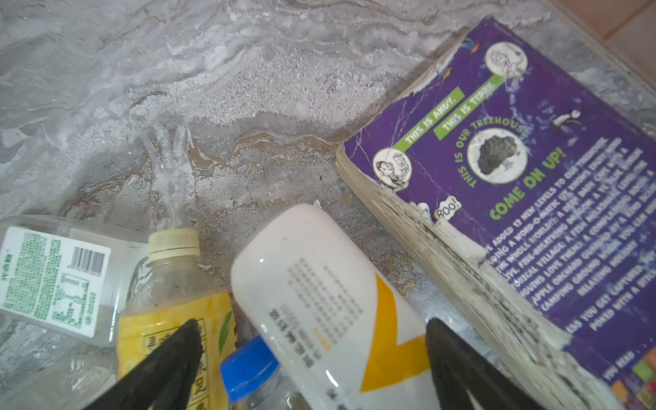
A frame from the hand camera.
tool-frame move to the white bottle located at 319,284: 0.5 cm to the right / 1.6 cm up / 0.9 cm forward
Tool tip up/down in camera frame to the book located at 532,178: Up
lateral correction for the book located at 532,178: Right
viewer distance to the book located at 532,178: 12.1 cm
